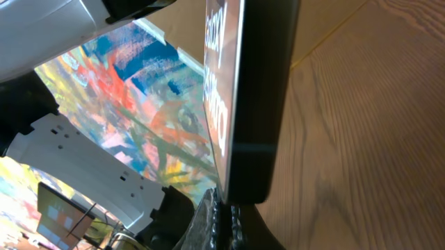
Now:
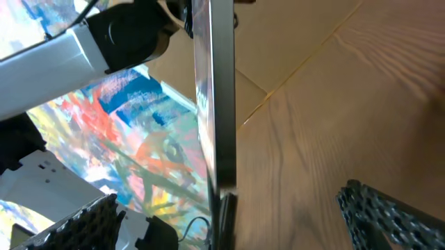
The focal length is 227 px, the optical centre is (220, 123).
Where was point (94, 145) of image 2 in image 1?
[110, 112]
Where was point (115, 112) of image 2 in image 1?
[130, 79]
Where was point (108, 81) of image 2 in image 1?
[123, 46]
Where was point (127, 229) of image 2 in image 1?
[142, 199]
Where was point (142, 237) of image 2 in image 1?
[157, 208]
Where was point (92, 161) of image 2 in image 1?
[109, 128]
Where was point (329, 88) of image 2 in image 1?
[365, 58]
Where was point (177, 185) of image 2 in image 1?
[191, 155]
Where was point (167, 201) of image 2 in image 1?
[181, 170]
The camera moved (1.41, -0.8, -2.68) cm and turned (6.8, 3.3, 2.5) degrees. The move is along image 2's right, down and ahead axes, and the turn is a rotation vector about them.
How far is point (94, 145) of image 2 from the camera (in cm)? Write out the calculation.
Same point in image 1: (110, 112)
Lens distortion: small
Without the rotation = (110, 112) rotated by (-6.8, -3.3, -2.5) degrees = (93, 144)
Parallax in x = 93 − 94 = -1 px, too small to triangulate
Depth ≈ 105.6 cm
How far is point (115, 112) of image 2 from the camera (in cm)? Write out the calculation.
Same point in image 1: (130, 79)
Lens distortion: small
Without the rotation = (130, 79) rotated by (-6.8, -3.3, -2.5) degrees = (115, 110)
Parallax in y = 110 − 112 = -2 px, too small to triangulate
Depth ≈ 93.6 cm
